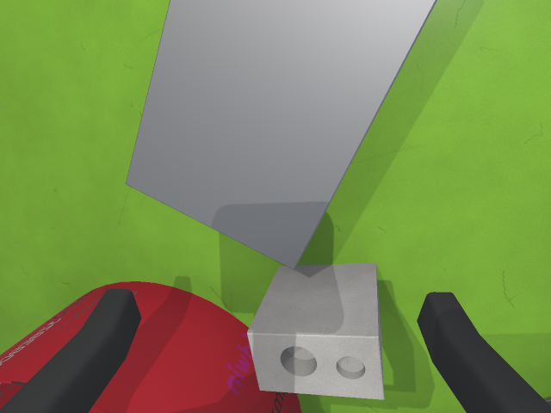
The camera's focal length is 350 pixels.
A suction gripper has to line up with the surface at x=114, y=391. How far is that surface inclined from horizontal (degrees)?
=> 90 deg
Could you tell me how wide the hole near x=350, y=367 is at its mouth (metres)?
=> 0.013 m
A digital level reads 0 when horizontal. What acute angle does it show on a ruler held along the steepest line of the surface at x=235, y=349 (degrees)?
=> 89 deg
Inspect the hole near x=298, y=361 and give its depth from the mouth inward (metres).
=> 0.011 m
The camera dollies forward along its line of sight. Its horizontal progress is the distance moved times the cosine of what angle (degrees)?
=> 66 deg
